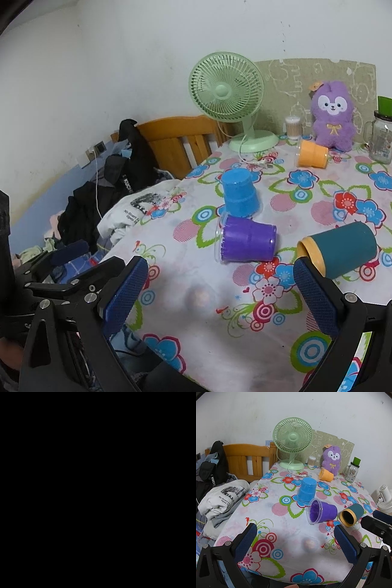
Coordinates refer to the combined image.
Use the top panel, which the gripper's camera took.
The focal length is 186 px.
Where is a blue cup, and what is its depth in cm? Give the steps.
Position in the image: (240, 193)
Opposite edges: (224, 196), (256, 189)
Apparent size = sqrt((256 - 224)^2 + (196 - 189)^2) = 33 px
True size ≈ 5.9 cm
Depth = focal length * true size / apparent size = 186 * 5.9 / 33 = 33.3 cm
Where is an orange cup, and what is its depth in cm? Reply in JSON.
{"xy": [312, 154], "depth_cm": 39.1}
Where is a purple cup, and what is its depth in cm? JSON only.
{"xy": [247, 240], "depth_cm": 23.9}
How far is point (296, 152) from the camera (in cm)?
50.7
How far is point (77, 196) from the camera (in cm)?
91.5
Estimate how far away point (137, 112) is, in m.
0.920
